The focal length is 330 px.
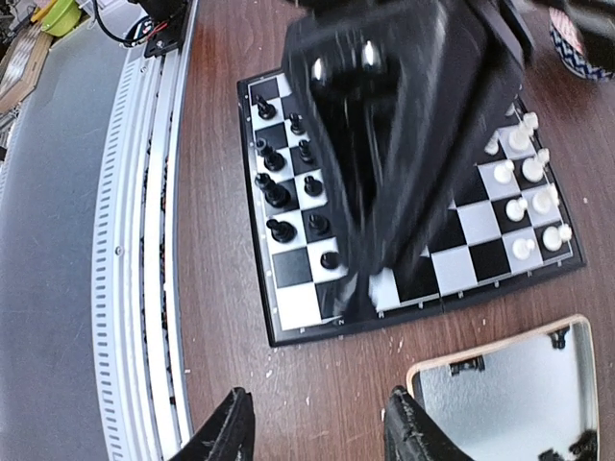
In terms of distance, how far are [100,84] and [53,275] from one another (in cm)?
31.5

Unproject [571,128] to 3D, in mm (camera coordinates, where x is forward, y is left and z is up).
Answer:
(257, -272, 105)

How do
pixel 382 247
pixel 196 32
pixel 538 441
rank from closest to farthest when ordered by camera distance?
1. pixel 382 247
2. pixel 538 441
3. pixel 196 32

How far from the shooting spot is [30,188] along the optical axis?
41.1cm

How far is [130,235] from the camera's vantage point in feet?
1.082

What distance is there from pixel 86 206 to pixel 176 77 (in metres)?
0.211

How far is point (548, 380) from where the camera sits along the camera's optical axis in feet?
0.683

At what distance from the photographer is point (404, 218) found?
0.271ft

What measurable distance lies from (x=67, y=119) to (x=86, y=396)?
0.438m

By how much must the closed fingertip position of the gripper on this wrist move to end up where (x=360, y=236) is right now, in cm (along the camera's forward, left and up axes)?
(0.1, -1.2, 5.2)

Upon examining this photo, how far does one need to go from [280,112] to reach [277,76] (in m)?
0.051

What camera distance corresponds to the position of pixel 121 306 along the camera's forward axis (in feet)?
1.015

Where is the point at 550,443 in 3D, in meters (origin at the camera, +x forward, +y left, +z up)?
(0.191, -0.210, -0.191)

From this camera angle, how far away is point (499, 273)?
0.229 meters

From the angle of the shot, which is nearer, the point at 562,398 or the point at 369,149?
the point at 369,149

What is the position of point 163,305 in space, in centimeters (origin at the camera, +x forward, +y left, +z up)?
(30.4, 15.2, -8.0)

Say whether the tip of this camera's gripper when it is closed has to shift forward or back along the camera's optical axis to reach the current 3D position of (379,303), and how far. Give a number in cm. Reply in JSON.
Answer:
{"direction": "forward", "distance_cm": 15.3}

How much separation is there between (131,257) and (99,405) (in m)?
0.184

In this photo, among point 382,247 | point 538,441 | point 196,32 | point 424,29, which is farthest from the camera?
point 196,32

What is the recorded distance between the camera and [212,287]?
0.969 ft

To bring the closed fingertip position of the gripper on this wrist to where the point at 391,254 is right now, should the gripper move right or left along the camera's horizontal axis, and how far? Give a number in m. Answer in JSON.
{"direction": "right", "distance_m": 0.020}

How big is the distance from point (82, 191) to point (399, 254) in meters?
0.440

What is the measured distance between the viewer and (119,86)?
0.412m

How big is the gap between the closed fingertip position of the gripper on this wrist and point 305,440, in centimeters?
19.7

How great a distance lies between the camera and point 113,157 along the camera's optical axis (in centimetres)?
36.9

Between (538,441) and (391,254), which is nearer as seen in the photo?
(391,254)
